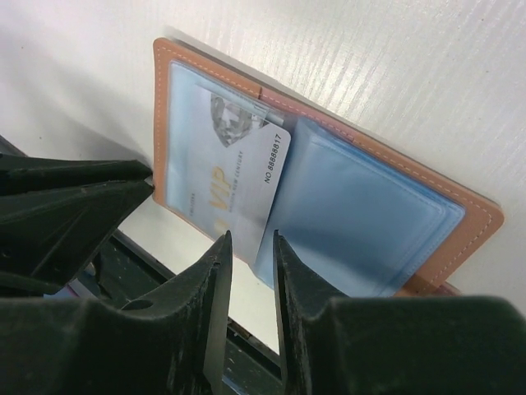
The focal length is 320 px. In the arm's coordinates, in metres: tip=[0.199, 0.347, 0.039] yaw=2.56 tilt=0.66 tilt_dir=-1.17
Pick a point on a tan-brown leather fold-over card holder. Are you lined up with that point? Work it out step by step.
Tan-brown leather fold-over card holder: pixel (384, 226)
Spot straight below the gripper: (272, 223)
Error right in the image ~ 0.053 m
Error up in the image ~ 0.017 m
Image right, in the arm's axes = (cos(yaw), sin(yaw)) = (cos(2.56), sin(2.56)) = (-0.836, 0.549)
Image up, in the arm's axes = (-sin(yaw), cos(yaw)) = (-0.549, -0.836)
Move = error right * image right + error up * image up = 0.053 * (-0.836, 0.549) + 0.017 * (-0.549, -0.836) = (-0.054, 0.015) m
Target = tip + move = (0.199, 0.347) + (-0.054, 0.015) = (0.145, 0.362) m
Distance to move = sqrt((-0.054)**2 + 0.015**2) = 0.056 m
Lined up (within 0.02 m)? 0.056 >= 0.02, so no
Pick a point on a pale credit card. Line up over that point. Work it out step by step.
Pale credit card: pixel (238, 150)
Spot straight below the gripper: (272, 223)
Error right in the image ~ -0.016 m
Error up in the image ~ 0.036 m
Image right, in the arm's axes = (cos(yaw), sin(yaw)) = (cos(2.56), sin(2.56)) = (-0.836, 0.549)
Image up, in the arm's axes = (-sin(yaw), cos(yaw)) = (-0.549, -0.836)
Move = error right * image right + error up * image up = -0.016 * (-0.836, 0.549) + 0.036 * (-0.549, -0.836) = (-0.006, -0.039) m
Target = tip + move = (0.199, 0.347) + (-0.006, -0.039) = (0.193, 0.308) m
Distance to move = sqrt((-0.006)**2 + (-0.039)**2) = 0.039 m
Lined up before the move (within 0.02 m)? 0.039 >= 0.02, so no
